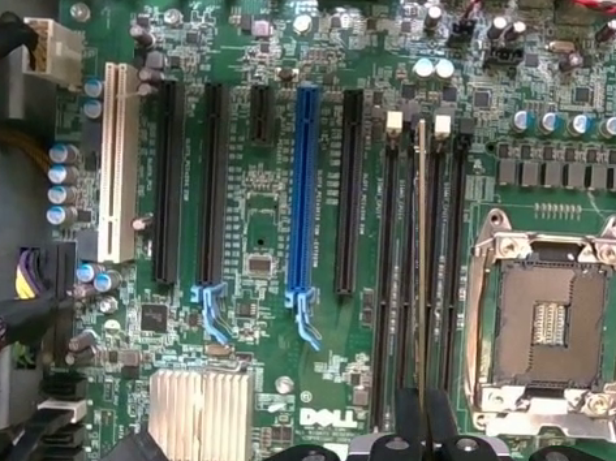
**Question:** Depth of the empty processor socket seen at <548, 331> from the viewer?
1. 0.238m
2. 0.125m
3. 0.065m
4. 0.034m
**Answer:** 1.

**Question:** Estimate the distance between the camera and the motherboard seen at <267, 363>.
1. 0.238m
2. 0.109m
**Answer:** 1.

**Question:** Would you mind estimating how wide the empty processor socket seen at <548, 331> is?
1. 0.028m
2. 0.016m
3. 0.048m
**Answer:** 3.

